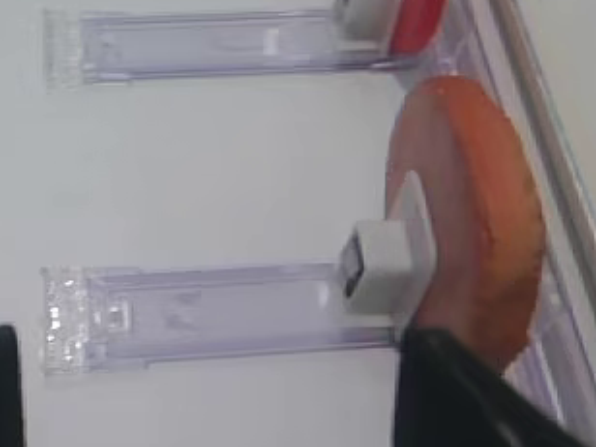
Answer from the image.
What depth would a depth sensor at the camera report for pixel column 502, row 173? 26.9 centimeters.
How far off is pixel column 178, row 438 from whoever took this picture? 31.9 centimeters.
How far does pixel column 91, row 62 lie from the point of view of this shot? 39.5 centimeters.
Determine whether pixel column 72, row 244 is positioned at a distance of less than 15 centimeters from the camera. Nope.
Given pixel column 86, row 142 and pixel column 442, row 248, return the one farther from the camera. Pixel column 86, row 142.
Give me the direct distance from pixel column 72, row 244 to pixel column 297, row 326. 8.8 centimeters.
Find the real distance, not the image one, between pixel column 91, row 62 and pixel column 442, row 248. 18.2 centimeters.
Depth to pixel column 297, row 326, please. 34.5 centimeters.
